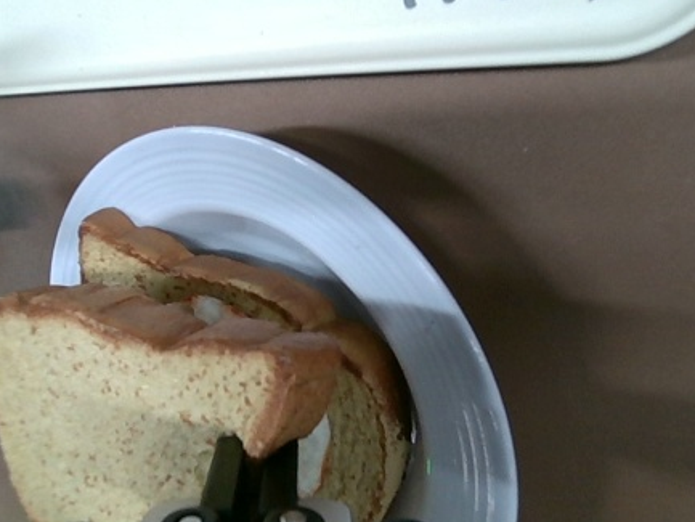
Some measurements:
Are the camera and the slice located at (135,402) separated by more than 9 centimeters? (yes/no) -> Yes.
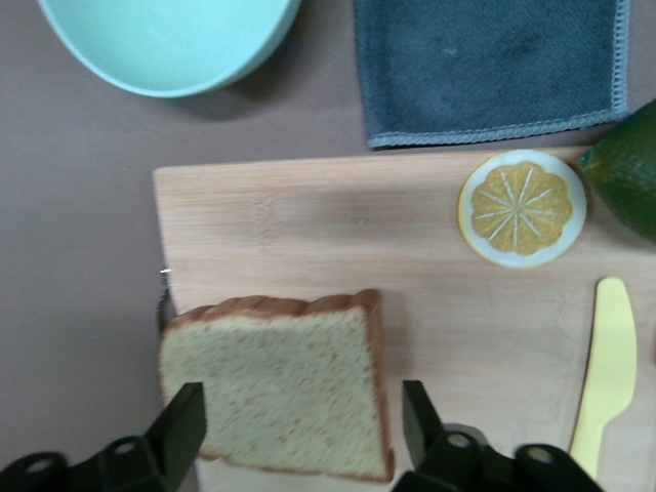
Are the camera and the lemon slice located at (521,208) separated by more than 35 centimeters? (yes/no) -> No.
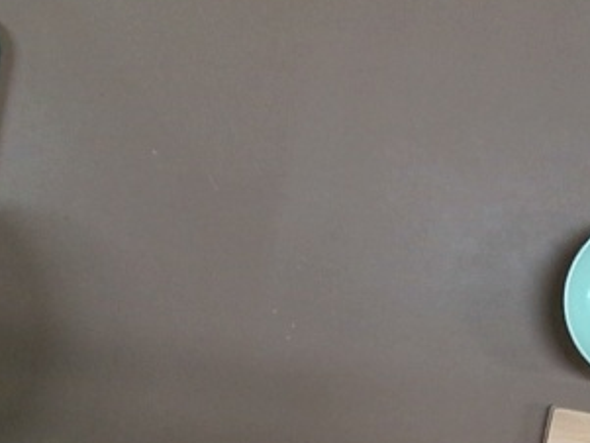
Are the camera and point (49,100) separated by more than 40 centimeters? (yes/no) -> Yes.
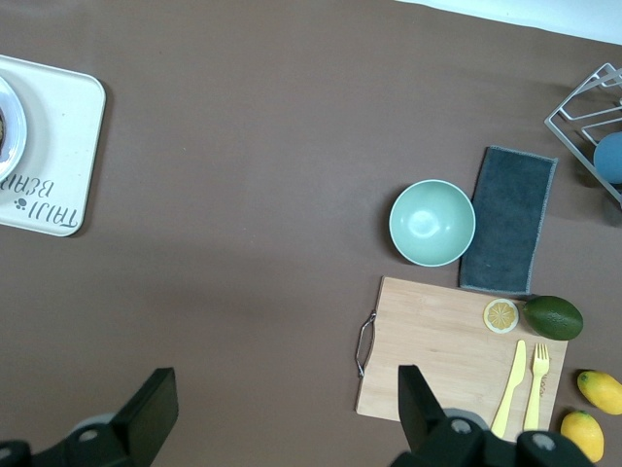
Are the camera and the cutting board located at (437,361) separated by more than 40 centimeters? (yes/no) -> Yes.
